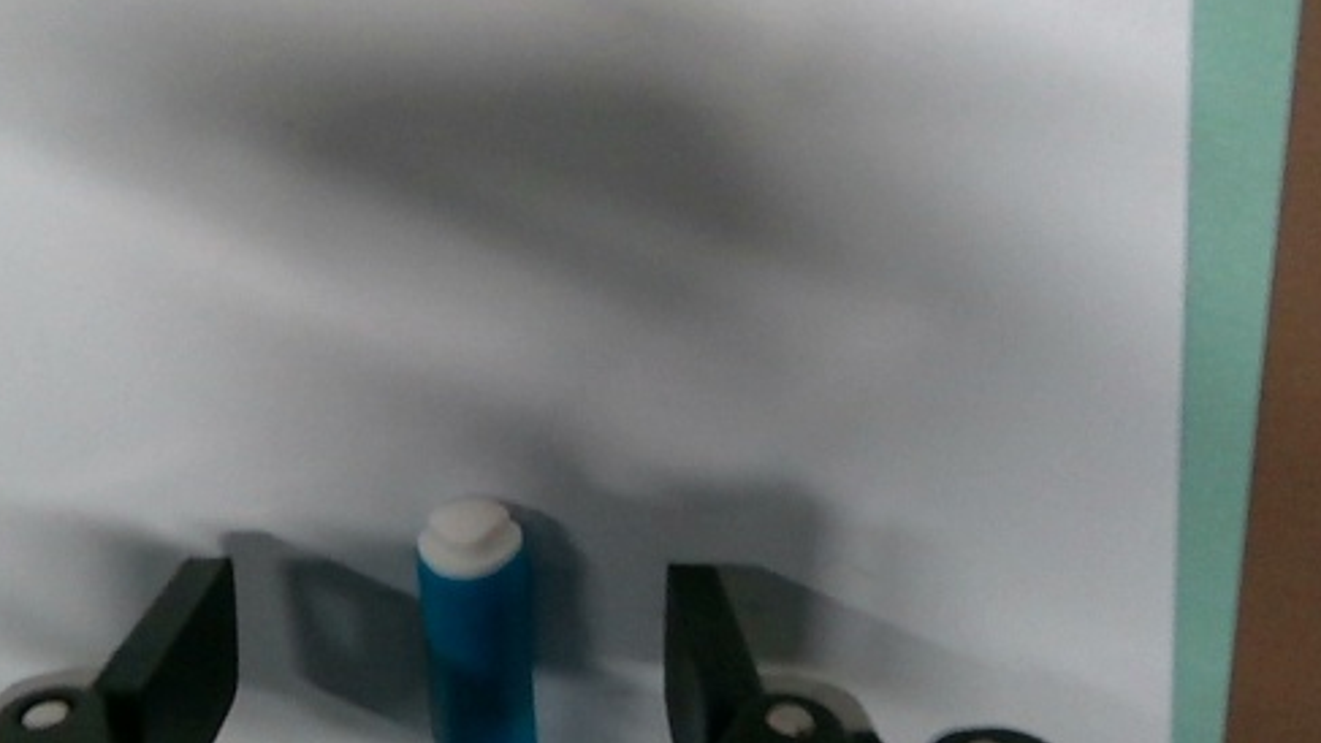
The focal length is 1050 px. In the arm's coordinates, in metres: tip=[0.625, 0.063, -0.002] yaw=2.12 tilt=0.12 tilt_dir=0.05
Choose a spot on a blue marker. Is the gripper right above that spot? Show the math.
Blue marker: at (481, 719)
Spot straight below the gripper: (458, 614)
Offset right in the image ≈ 0.004 m
Offset up in the image ≈ -0.011 m
Image right, in the arm's axes = (cos(yaw), sin(yaw)) = (cos(2.12), sin(2.12)) = (-0.522, 0.853)
Image up, in the arm's axes = (-sin(yaw), cos(yaw)) = (-0.853, -0.522)
Move = offset right × image right + offset up × image up = 0.004 × (-0.522, 0.853) + (-0.011) × (-0.853, -0.522) = (0.007, 0.009) m
New position = tip + move = (0.625, 0.063) + (0.007, 0.009) = (0.632, 0.072) m
Distance to move = √(0.007² + 0.009²) = 0.011 m
Lined up (within 0.02 m)? 0.011 < 0.02, so yes
